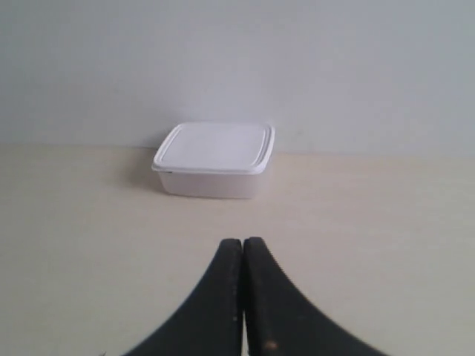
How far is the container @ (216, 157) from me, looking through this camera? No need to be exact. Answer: ~23 in
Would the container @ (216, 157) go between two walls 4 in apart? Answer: No
